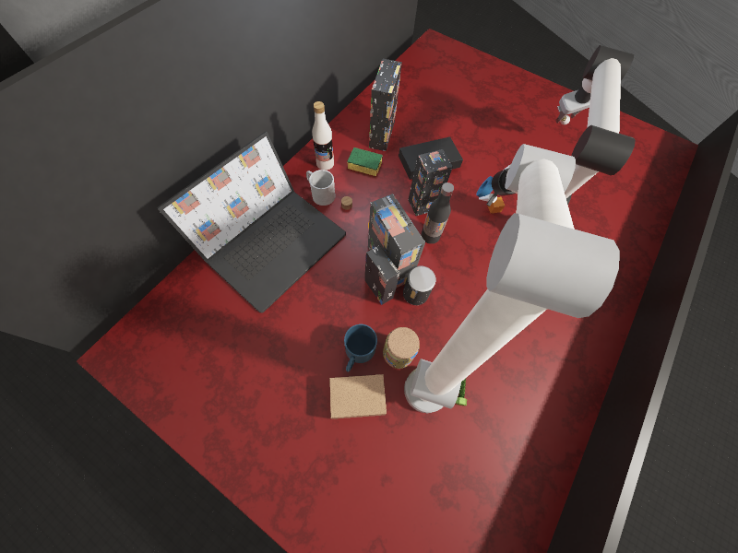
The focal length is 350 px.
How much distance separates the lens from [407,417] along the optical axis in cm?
86.4

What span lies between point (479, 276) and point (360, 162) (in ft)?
1.75

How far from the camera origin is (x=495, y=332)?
0.44 m

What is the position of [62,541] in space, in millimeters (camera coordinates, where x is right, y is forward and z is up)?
(-1108, 1260, -958)

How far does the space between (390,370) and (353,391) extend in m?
0.12

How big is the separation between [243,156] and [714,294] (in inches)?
90.11

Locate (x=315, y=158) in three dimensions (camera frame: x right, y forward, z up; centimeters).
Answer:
(-17.8, 116.8, 39.4)

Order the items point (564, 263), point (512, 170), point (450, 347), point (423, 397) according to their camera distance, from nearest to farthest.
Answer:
point (564, 263) → point (450, 347) → point (512, 170) → point (423, 397)

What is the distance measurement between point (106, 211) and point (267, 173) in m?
0.41

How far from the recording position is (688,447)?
4.794ft

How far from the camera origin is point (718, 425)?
1502 millimetres

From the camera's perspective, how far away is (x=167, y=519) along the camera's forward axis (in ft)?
4.26

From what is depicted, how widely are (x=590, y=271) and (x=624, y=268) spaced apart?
3.125 ft

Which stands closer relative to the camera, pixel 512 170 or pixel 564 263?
pixel 564 263

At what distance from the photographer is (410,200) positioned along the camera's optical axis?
1129mm

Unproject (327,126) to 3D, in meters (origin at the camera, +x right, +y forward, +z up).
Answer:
(-0.126, 1.050, 0.451)

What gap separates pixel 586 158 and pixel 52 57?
1003mm

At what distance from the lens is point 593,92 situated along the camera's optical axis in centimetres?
82.3

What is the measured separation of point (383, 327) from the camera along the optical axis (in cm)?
96.0

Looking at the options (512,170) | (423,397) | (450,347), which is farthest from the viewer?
(423,397)

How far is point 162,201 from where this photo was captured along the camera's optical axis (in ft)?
3.13

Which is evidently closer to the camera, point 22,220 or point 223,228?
point 22,220
